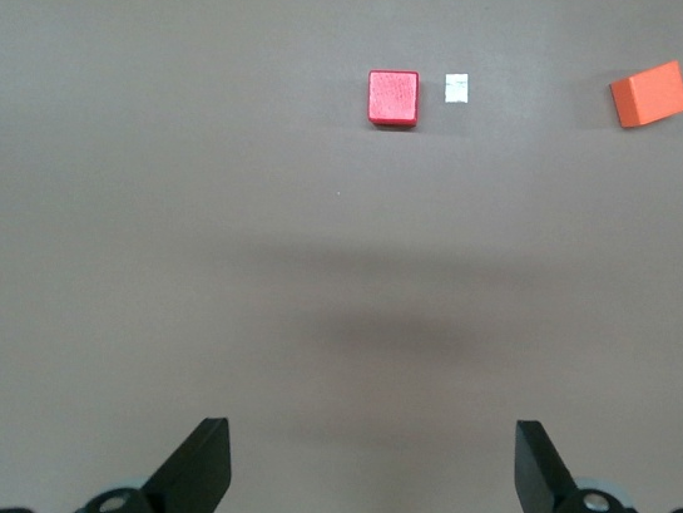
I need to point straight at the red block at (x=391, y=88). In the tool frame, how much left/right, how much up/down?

left by 4 mm / up by 193 mm

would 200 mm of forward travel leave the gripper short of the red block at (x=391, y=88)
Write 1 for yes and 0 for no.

1

